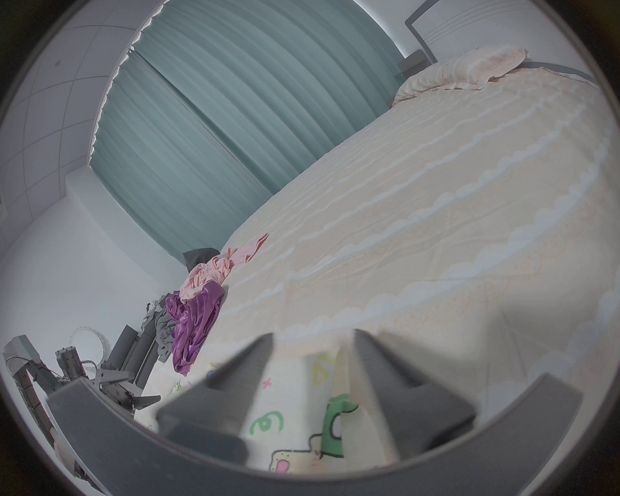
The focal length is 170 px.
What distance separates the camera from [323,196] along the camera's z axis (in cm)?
37.6

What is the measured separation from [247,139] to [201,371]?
1.48 m

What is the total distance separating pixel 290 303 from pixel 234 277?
0.980ft

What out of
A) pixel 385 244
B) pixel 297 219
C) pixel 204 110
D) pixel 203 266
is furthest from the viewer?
pixel 204 110

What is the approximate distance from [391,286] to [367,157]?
1.165ft

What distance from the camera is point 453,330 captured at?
0.229 feet

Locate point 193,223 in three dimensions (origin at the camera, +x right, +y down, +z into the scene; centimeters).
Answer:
(-132.6, -28.8, 166.2)

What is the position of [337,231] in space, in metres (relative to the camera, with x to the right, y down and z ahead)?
(0.038, -0.024, 0.228)

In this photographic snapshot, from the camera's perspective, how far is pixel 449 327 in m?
0.07

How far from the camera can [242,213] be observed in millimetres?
1575

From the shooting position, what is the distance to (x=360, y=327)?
114 mm

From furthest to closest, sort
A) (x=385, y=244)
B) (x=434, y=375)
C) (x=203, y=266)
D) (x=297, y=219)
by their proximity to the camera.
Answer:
(x=203, y=266)
(x=297, y=219)
(x=385, y=244)
(x=434, y=375)

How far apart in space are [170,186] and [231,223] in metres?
0.81

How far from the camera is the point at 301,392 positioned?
0.10 m

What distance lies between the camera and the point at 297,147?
1198mm

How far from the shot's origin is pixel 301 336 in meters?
0.14

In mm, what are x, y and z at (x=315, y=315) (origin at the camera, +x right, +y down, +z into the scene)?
(5, 63, 153)

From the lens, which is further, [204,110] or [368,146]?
[204,110]

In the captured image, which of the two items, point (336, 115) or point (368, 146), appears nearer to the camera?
point (368, 146)

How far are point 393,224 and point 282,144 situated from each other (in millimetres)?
1338

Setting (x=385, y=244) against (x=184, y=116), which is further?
(x=184, y=116)

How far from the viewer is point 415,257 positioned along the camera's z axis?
0.393 ft

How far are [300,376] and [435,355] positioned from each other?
9.9 centimetres
